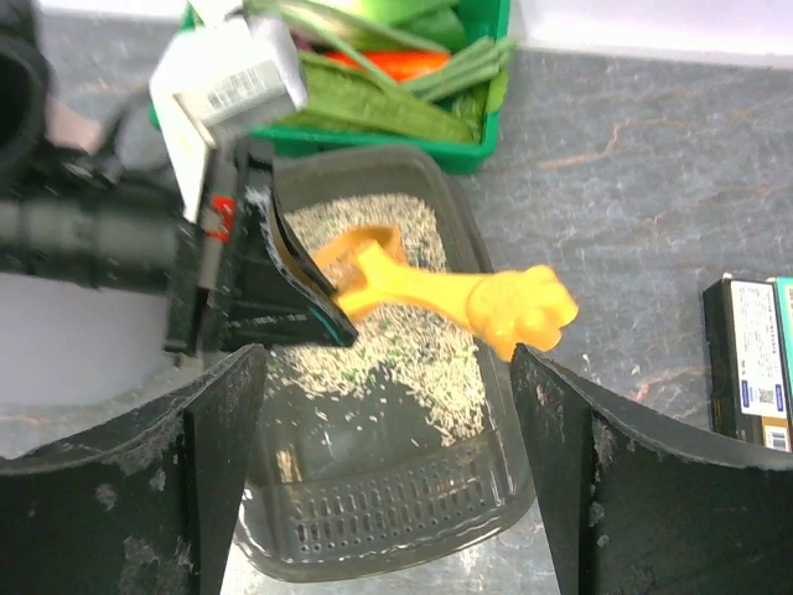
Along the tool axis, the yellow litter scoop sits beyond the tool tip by 4 cm.
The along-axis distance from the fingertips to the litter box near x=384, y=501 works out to 4 cm.
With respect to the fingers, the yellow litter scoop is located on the right.
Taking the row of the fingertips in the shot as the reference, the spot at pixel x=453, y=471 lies below it.
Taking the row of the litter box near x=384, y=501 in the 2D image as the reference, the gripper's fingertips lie above it.
